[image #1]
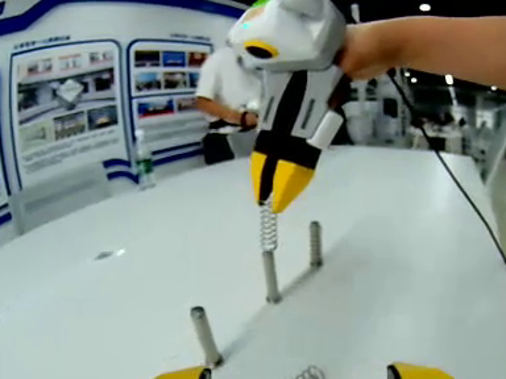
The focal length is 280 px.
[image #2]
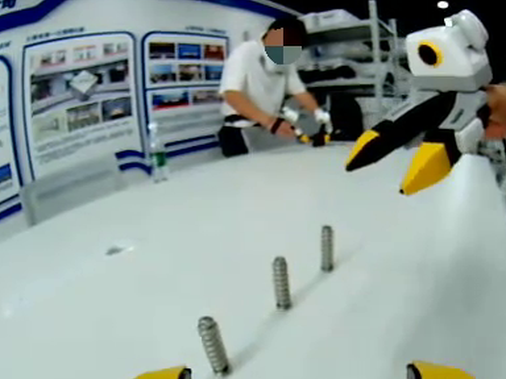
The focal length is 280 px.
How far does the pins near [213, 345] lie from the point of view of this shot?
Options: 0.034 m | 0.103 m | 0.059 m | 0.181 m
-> 0.181 m
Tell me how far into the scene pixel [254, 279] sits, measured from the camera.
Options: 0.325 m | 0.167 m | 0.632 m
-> 0.325 m
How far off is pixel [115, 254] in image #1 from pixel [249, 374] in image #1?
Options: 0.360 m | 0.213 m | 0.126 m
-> 0.360 m
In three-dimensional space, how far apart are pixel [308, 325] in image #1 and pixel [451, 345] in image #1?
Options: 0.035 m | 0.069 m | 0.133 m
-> 0.133 m
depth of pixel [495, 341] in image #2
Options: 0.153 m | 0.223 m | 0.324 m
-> 0.153 m
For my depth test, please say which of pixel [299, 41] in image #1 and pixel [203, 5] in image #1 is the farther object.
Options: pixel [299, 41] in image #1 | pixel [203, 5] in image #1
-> pixel [203, 5] in image #1
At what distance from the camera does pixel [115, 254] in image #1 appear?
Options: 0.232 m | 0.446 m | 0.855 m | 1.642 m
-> 0.446 m
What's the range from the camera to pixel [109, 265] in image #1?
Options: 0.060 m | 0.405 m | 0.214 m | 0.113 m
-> 0.405 m
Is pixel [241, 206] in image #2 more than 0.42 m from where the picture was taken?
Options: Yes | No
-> Yes
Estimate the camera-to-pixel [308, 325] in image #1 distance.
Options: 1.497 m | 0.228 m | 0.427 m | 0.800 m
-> 0.228 m
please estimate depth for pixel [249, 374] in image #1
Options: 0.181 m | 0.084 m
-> 0.181 m
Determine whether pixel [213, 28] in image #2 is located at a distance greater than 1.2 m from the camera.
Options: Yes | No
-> Yes
